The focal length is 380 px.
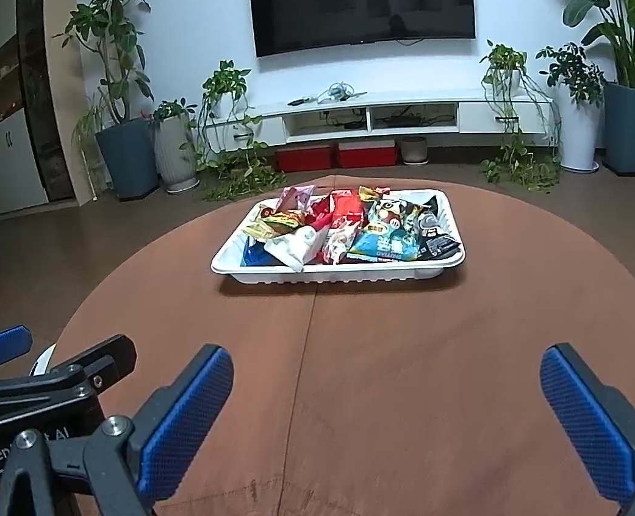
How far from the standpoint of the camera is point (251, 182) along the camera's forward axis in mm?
2196

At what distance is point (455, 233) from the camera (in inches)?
15.05

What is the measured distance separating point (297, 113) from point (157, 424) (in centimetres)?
215.5

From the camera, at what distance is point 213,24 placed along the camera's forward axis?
2.040 meters

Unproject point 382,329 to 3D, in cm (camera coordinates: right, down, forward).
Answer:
(5.9, 6.6, 33.8)

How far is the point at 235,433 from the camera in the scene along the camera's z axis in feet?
0.852

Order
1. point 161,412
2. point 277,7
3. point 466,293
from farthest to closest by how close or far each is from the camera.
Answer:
point 277,7 → point 466,293 → point 161,412

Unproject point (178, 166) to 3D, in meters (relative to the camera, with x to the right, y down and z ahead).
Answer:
(-0.939, -0.581, 2.321)

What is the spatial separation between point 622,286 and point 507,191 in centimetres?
156.8

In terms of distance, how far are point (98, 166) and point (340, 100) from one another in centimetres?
199.8

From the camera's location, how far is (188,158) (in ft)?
7.584

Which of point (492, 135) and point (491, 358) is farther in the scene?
point (492, 135)

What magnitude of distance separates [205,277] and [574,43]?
7.965ft

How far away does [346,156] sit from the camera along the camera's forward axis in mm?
2206

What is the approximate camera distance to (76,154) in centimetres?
250.3

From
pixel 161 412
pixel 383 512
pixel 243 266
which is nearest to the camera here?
pixel 161 412

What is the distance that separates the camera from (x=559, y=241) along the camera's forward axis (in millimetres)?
395

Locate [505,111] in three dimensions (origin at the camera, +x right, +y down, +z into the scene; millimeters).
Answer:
(983, -786, 1712)

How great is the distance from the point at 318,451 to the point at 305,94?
7.431ft

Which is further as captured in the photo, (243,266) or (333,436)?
(243,266)

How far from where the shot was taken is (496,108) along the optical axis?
172.3cm

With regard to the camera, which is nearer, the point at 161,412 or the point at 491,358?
the point at 161,412

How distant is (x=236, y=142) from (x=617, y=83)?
7.735 ft
